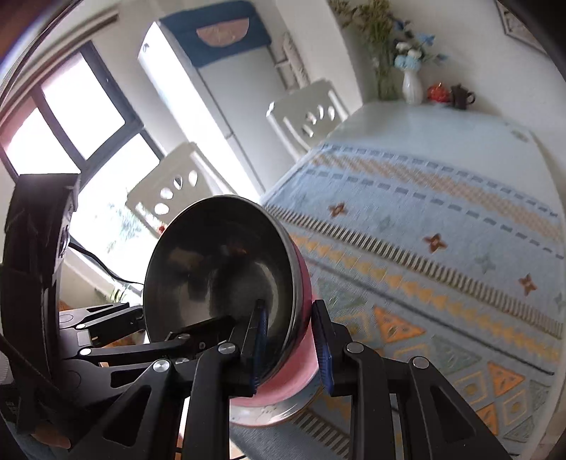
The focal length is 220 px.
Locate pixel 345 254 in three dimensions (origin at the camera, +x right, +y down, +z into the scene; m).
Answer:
(0.091, 0.007, 0.320)

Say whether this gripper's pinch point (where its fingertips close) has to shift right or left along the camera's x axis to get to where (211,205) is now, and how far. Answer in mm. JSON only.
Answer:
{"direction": "left", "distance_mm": 50}

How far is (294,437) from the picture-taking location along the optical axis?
0.181 m

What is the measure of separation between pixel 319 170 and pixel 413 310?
1.226 feet

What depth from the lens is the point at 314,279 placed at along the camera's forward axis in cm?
31.3

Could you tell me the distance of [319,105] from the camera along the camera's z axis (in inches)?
25.64

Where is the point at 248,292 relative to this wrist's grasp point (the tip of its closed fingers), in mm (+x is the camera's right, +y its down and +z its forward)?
(-25, -8, 15)

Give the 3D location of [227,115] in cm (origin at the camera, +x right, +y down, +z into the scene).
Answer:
(-28.0, -65.5, 89.5)

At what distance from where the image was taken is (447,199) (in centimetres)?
30.6

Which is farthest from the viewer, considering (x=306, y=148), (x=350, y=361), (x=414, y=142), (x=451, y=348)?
(x=306, y=148)

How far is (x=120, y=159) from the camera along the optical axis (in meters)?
1.219

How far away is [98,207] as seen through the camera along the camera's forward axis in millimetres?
1424

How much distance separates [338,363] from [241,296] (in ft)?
0.306

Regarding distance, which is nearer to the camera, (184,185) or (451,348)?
(451,348)

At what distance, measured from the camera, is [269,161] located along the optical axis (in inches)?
46.88

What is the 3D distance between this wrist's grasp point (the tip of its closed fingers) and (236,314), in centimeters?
3.8

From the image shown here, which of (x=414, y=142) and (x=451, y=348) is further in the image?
(x=414, y=142)

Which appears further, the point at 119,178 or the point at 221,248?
the point at 119,178

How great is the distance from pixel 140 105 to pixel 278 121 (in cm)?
111.3

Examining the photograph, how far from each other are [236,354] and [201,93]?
3.581 ft

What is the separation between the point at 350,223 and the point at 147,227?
71.7 cm

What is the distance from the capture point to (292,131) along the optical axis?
1.978 ft

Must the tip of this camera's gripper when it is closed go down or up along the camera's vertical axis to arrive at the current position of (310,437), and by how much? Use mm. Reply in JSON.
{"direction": "down", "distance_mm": 174}

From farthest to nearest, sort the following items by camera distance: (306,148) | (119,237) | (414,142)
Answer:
(119,237) > (306,148) > (414,142)

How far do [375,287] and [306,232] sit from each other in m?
0.157

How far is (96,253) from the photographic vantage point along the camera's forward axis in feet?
5.098

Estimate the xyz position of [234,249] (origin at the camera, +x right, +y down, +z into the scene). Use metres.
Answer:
(-0.035, 0.000, 0.149)
